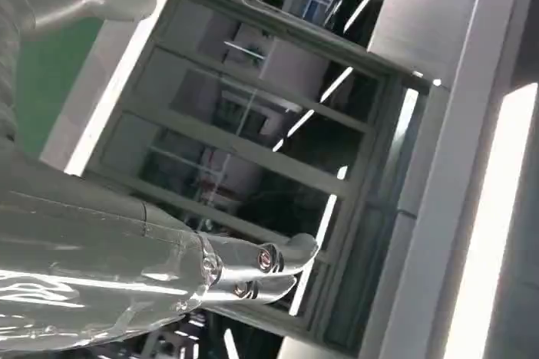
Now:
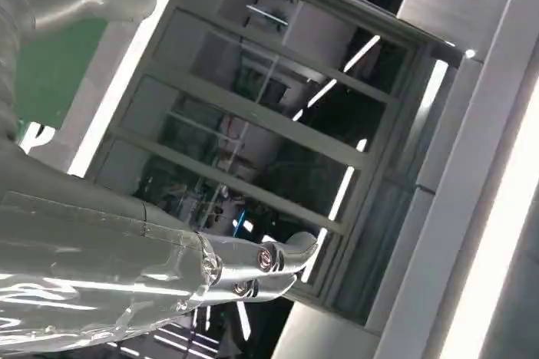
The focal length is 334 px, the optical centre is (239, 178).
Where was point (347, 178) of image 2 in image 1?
[330, 206]
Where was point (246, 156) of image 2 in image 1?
[229, 188]
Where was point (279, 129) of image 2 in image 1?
[260, 160]
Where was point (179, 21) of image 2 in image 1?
[158, 59]
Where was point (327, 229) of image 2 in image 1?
[313, 259]
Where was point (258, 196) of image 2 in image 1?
[242, 228]
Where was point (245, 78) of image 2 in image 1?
[225, 111]
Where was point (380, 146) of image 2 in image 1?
[360, 174]
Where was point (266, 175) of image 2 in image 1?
[250, 206]
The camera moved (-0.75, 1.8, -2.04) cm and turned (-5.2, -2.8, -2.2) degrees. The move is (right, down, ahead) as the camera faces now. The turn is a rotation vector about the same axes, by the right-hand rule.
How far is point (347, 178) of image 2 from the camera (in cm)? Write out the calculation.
Same point in image 1: (330, 206)
Lens distortion: small
Corrected for the turn = (330, 206) rotated by (5.2, 2.8, 2.2) degrees = (347, 180)
Disparity in y = 180 - 178 = 2 px, too small to triangulate
Estimated depth ≈ 327.4 cm
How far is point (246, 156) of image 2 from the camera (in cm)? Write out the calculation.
Same point in image 1: (229, 188)
Lens distortion: small
Corrected for the turn = (229, 188) rotated by (5.2, 2.8, 2.2) degrees = (246, 158)
Disparity in y = 158 - 156 = 2 px, too small to triangulate
Estimated depth ≈ 320.3 cm
